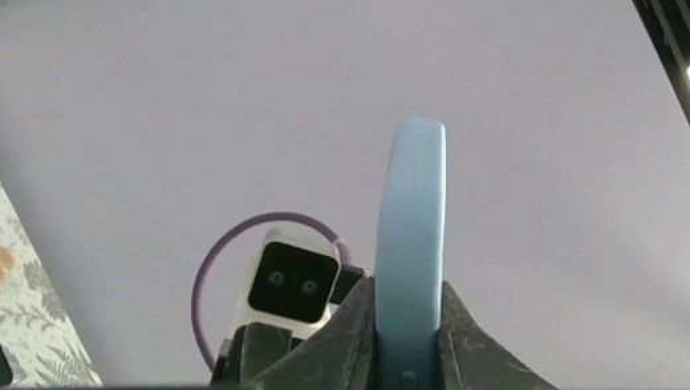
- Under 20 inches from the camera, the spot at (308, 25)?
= nope
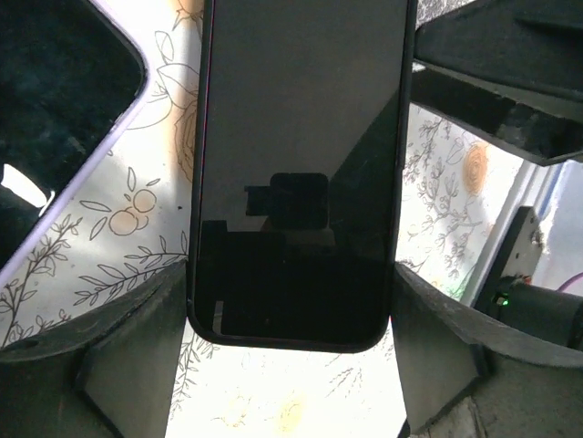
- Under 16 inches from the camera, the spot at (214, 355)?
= yep
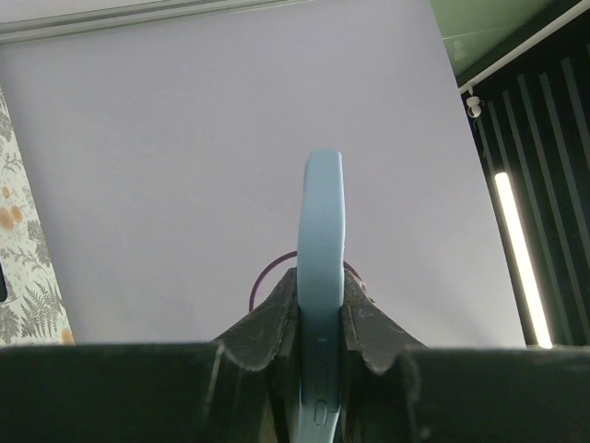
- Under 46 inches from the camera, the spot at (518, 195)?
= nope
